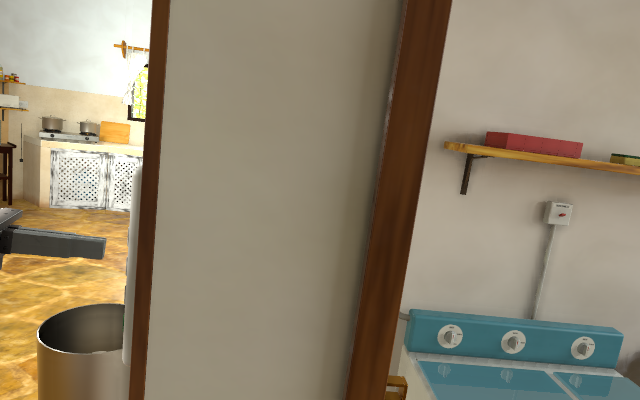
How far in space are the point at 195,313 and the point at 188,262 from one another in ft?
0.172

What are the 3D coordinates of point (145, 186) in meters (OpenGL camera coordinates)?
(-0.160, 0.012, -0.407)

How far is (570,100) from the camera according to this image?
59.92 inches

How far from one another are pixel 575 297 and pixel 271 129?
1664 millimetres

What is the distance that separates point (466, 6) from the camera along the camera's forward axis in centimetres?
144.0

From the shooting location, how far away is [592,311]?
5.506 ft

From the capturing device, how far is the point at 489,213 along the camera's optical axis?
1576mm

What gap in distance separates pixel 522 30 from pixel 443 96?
13.13 inches

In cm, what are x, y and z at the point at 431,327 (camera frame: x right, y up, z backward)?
(38.1, -43.6, -151.6)

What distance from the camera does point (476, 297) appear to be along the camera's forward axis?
64.29 inches

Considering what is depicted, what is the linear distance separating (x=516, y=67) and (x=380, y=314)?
1.337 metres

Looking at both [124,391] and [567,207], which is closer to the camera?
[124,391]

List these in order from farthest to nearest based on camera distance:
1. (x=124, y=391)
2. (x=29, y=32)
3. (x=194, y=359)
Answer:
(x=29, y=32) → (x=124, y=391) → (x=194, y=359)

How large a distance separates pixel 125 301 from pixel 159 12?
31.4 centimetres

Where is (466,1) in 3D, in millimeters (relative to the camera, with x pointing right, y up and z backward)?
(475, 643, -1437)

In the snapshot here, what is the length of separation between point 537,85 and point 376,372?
1381 mm

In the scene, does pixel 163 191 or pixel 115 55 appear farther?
pixel 115 55

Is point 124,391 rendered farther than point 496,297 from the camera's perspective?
No

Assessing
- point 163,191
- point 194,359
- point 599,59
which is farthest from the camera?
point 599,59

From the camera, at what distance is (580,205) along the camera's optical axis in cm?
159.6

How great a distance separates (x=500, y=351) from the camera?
1552 mm

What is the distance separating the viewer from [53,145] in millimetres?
5652

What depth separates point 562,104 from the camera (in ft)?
4.995
